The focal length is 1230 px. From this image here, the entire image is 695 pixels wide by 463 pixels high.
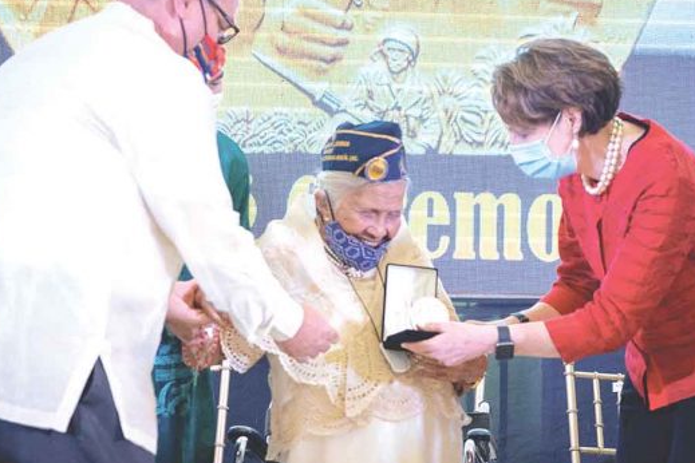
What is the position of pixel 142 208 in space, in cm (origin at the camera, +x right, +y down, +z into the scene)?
(-42, -5, 251)

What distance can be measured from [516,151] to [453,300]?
1.51m

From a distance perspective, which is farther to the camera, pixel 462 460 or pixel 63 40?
pixel 462 460

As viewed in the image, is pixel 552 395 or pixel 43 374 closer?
pixel 43 374

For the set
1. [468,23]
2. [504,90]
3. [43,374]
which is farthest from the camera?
[468,23]

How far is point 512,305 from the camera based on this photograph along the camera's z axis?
15.4 feet

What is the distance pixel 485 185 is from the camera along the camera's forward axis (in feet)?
15.8

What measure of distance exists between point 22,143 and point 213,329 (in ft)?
3.18

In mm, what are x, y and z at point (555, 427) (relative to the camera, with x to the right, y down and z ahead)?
(809, 765, 4768)

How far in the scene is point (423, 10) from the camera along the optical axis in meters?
4.74

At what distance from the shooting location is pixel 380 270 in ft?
11.4

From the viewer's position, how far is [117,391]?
8.12 feet

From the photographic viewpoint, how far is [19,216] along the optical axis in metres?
2.40

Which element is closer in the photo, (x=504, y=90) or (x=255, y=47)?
(x=504, y=90)

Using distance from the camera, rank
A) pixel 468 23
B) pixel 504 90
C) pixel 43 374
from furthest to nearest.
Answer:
pixel 468 23 > pixel 504 90 > pixel 43 374

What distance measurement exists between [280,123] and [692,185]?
2093 mm

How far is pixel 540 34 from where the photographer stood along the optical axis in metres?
4.77

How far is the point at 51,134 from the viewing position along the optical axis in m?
2.45

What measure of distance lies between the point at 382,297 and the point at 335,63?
1555 mm

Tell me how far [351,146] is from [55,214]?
1.16 metres

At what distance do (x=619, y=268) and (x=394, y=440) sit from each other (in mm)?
781

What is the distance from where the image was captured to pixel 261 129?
4.76 m

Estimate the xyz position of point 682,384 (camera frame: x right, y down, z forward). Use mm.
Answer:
(831, 381, 3029)
